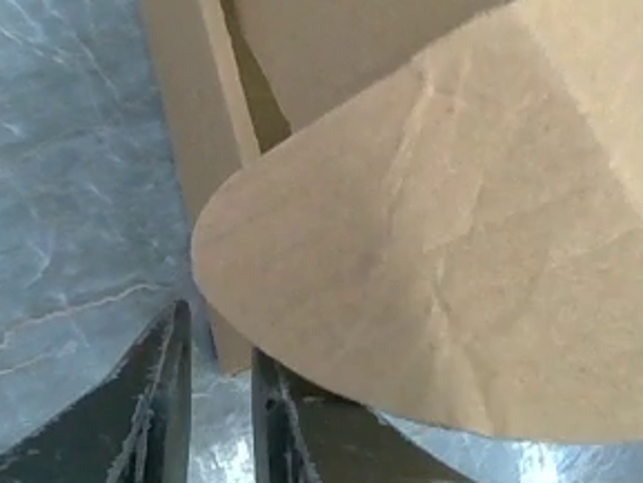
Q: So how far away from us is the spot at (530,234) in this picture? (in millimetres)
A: 104
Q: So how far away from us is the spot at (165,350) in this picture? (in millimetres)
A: 115
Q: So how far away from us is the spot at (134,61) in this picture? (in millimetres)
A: 266
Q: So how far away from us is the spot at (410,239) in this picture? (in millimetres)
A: 107
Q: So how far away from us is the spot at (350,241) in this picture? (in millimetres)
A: 111
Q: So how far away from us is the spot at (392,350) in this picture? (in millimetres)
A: 104
